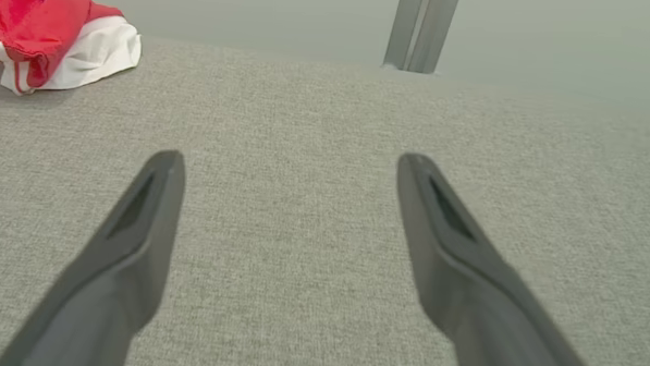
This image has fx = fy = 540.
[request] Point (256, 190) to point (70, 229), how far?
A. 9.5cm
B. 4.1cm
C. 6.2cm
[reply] A. 9.5cm
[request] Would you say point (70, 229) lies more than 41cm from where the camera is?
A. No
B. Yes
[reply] A. No
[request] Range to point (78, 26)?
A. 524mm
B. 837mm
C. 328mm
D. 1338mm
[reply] C. 328mm
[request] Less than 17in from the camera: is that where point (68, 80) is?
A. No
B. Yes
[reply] B. Yes
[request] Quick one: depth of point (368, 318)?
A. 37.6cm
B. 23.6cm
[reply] B. 23.6cm
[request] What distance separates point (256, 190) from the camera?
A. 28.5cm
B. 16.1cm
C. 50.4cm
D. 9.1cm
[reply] A. 28.5cm
